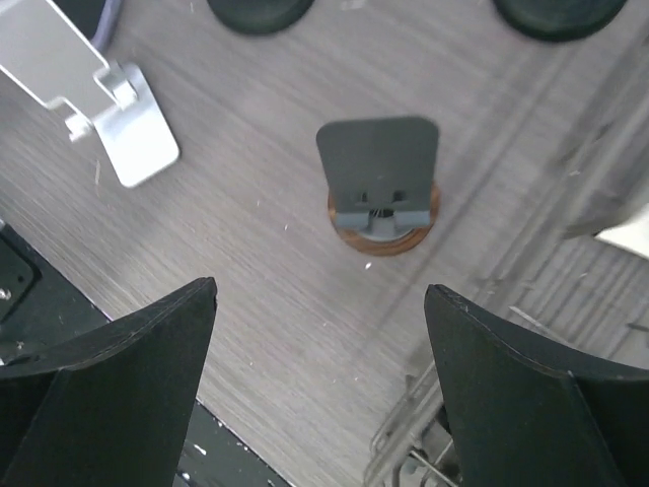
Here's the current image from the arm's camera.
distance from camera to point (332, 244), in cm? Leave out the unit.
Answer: 34.7
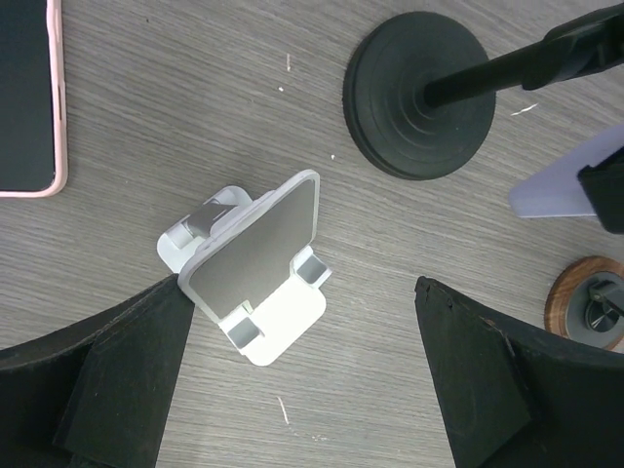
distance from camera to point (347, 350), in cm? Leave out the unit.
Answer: 28.5
